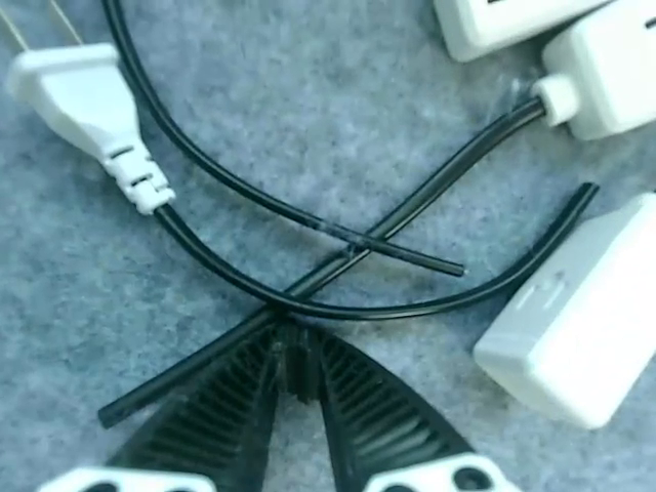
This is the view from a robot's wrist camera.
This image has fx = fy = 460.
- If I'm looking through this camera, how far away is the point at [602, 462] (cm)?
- 12.0 cm
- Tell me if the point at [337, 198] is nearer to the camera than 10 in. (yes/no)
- yes
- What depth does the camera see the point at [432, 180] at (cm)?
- 11.6 cm
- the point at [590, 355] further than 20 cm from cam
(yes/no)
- no
